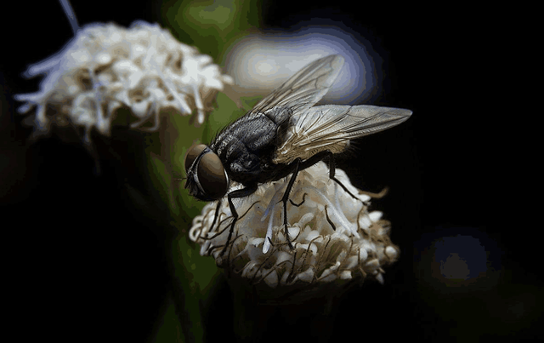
Query: What is the direct line distance between the point at <289, 260> and the white flower head at <121, 79>?
Result: 12 millimetres.
Query: What is the distance between the camera and the fly?
Result: 20 millimetres.
Query: What depth does the camera see the white flower head at <121, 79> at?
Result: 26 millimetres.
